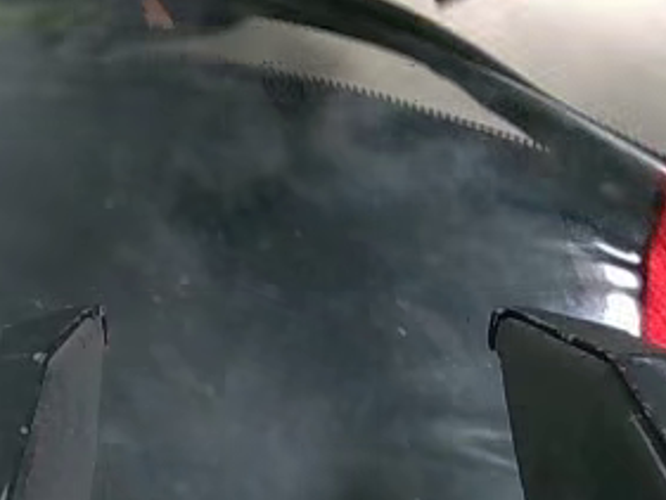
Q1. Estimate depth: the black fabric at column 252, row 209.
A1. It's about 15.5 centimeters away.

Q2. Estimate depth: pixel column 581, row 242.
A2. It's about 15.9 centimeters away.

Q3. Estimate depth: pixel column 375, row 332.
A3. It's about 14.4 centimeters away.

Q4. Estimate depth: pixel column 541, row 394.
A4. It's about 9.8 centimeters away.

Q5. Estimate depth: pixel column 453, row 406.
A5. It's about 13.5 centimeters away.

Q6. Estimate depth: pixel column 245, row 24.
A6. It's about 16.7 centimeters away.

